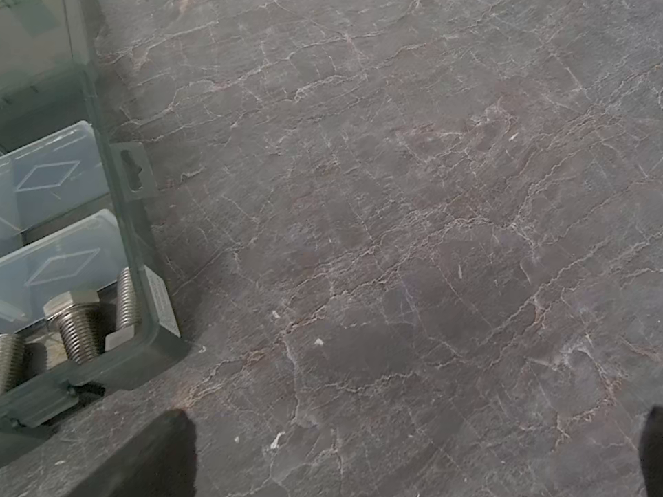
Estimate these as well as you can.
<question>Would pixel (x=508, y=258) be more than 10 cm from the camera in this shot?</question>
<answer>Yes</answer>
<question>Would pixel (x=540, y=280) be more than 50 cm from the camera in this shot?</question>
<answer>No</answer>
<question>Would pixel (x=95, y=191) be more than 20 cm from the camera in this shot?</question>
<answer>Yes</answer>
